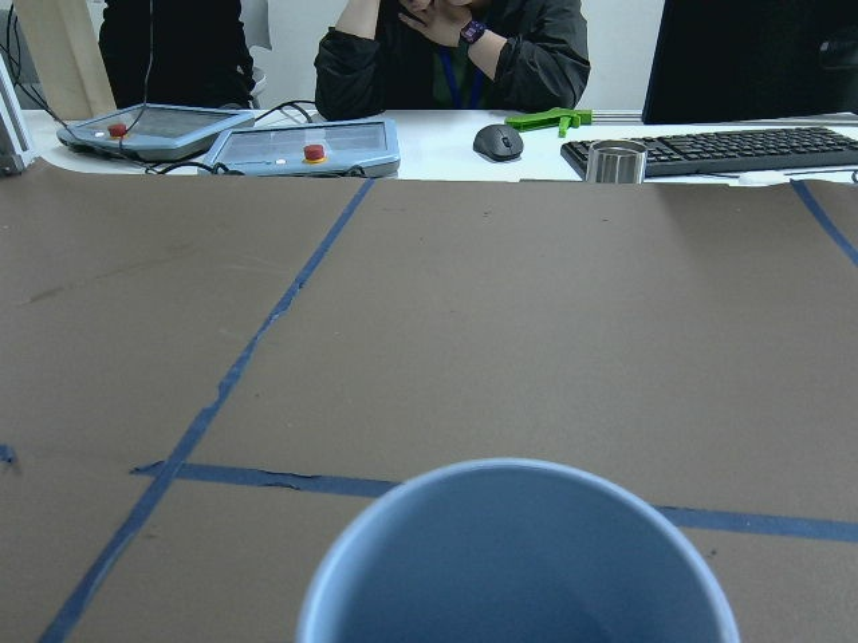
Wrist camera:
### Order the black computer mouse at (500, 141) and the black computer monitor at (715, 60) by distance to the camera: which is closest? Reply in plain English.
the black computer monitor

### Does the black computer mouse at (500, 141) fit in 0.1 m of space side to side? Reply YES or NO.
YES

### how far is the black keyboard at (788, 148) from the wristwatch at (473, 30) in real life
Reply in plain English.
roughly 0.602 m

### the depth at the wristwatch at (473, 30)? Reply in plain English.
About 1.187 m.

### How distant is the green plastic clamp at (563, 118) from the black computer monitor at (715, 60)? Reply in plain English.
Roughly 0.516 m.

